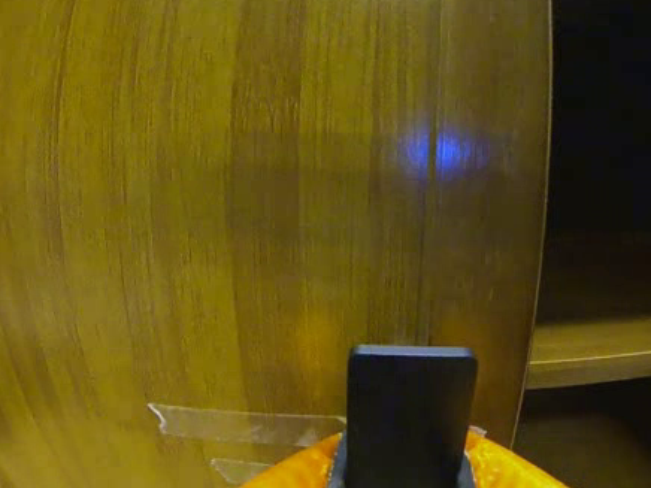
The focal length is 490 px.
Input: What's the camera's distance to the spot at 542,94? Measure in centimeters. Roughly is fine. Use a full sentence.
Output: The spot at 542,94 sits 11 cm from the camera.
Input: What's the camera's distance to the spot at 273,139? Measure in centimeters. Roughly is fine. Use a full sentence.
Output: The spot at 273,139 sits 12 cm from the camera.
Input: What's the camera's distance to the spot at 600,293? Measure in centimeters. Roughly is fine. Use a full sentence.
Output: The spot at 600,293 sits 21 cm from the camera.
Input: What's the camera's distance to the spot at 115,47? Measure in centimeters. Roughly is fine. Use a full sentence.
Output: The spot at 115,47 sits 12 cm from the camera.
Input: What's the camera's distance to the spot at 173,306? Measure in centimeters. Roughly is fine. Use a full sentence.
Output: The spot at 173,306 sits 14 cm from the camera.
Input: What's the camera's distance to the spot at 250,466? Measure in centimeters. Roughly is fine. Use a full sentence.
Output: The spot at 250,466 sits 15 cm from the camera.
